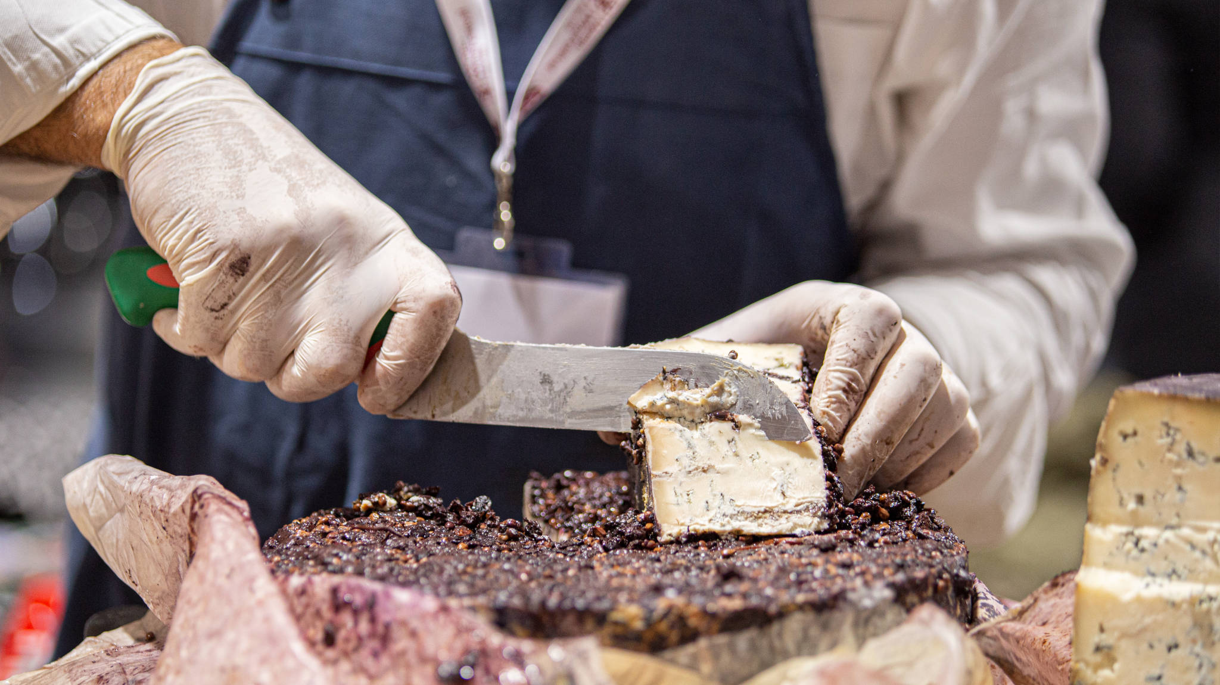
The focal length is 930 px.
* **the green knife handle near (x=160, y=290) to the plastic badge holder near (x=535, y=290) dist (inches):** 8
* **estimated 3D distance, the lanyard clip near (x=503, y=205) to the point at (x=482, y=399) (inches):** 6
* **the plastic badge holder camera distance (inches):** 20
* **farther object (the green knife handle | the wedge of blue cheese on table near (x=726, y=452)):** green knife handle
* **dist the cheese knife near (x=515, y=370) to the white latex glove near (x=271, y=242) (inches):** 4
